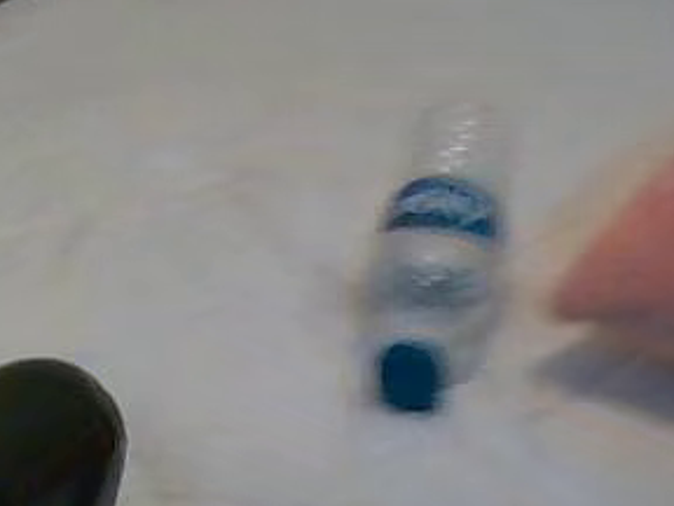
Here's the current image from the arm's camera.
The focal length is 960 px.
The bottle at (x=431, y=251) appears at a camera distance of 16 inches.
In this image, the depth of the spot at (x=237, y=359) is roughly 16 inches.
The distance of the bottle at (x=431, y=251) from the spot at (x=672, y=162) is about 4 inches.
The distance of the spot at (x=501, y=448) from the spot at (x=457, y=324) is about 3 inches.
The direct distance between the spot at (x=181, y=453) and the spot at (x=66, y=338) works out to 3 inches.
The distance between the lens and the spot at (x=457, y=324) is 17 inches.
The real-world distance between the spot at (x=237, y=359) and the spot at (x=200, y=439) is approximately 2 inches.
